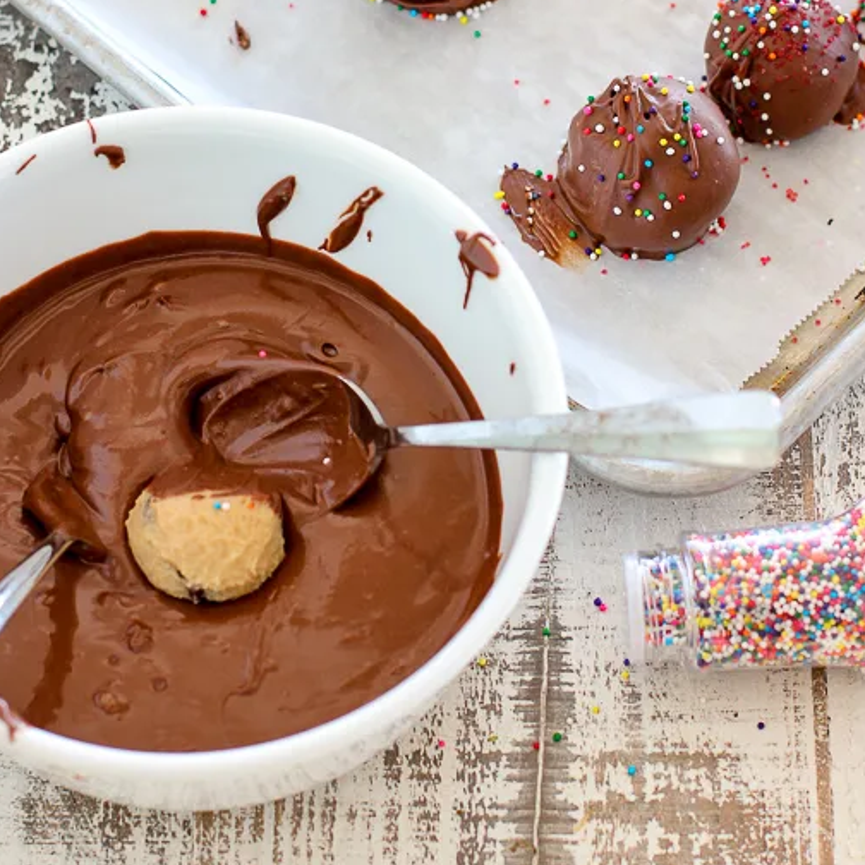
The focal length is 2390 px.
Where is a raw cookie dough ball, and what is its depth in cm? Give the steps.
Location: (206, 543)
Opposite edges: (127, 538), (284, 548)
Span in pixels = √((284 − 127)² + (548 − 538)²) = 157 px
Real span ≈ 3.4 cm
Depth = focal length × real span ÷ span in pixels = 2390 × 3.4 ÷ 157 = 51.8 cm
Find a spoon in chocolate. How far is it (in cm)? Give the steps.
Location: (362, 436)
Opposite edges: (198, 421), (780, 431)
Span in pixels = √((780 − 198)² + (431 − 421)²) = 582 px
Real span ≈ 13.0 cm
Depth = focal length × real span ÷ span in pixels = 2390 × 13.0 ÷ 582 = 53.4 cm
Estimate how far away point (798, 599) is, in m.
0.583
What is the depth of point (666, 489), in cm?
61.2
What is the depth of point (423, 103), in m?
0.680
